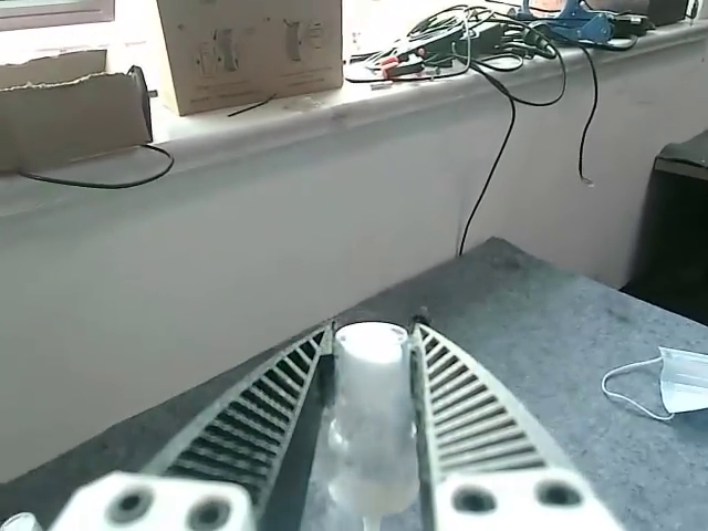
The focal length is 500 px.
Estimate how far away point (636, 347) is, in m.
0.547
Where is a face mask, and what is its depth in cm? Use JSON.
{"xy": [684, 371], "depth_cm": 49.6}
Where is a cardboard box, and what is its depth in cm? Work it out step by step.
Position in the image: (227, 52)
Opposite edges: (156, 57), (341, 54)
Span in the image = √((341 - 156)² + (57 - 54)²) = 185 px
True span ≈ 17.8 cm
Depth = focal length × true span / span in the image = 500 × 17.8 / 185 = 48.1 cm
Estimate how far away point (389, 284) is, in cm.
67.1
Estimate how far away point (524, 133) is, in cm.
71.2
